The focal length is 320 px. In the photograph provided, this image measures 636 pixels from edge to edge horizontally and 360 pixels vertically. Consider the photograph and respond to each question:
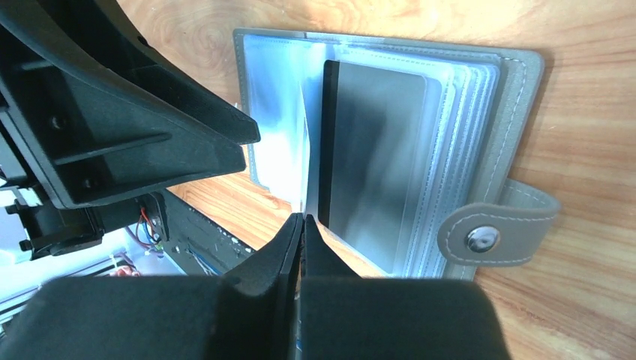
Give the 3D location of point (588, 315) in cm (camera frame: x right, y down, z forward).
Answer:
(9.2, 4.6, 10.8)

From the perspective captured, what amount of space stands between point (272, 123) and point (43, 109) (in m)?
0.104

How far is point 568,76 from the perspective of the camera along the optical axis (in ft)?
0.307

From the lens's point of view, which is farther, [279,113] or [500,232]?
[279,113]

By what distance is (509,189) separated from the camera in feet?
0.368

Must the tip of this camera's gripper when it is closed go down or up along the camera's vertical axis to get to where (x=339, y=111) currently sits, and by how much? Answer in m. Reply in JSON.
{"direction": "up", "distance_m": 0.049}

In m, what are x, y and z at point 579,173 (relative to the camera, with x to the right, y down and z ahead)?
(0.081, -0.001, 0.098)

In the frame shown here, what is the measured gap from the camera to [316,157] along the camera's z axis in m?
0.162

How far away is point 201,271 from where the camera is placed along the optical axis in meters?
0.390

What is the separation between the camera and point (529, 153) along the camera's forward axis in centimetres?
10.7

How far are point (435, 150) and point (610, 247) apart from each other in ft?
0.196

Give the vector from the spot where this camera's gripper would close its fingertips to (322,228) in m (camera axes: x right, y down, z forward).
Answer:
(0.010, 0.011, 0.047)

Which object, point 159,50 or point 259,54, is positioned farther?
point 159,50

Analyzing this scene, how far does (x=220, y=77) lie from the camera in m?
0.236

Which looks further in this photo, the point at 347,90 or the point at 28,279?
the point at 28,279

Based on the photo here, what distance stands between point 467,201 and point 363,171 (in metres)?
0.044

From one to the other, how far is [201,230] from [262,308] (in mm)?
344

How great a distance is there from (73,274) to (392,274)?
0.856 meters

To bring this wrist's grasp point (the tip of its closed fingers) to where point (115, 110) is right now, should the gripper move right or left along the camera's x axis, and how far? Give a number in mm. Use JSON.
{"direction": "left", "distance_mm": 81}

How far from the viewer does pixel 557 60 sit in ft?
0.309

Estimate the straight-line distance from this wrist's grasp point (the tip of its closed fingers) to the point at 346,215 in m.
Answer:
0.023

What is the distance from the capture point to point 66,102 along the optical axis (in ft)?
0.447

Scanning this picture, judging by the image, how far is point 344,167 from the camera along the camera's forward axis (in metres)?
0.150

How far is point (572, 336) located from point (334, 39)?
14.9cm

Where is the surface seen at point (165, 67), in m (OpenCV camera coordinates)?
(-0.080, -0.059, 0.170)

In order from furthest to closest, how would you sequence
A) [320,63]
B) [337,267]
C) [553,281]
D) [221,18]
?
[221,18] > [320,63] > [553,281] > [337,267]

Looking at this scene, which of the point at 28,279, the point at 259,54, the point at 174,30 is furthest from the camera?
the point at 28,279
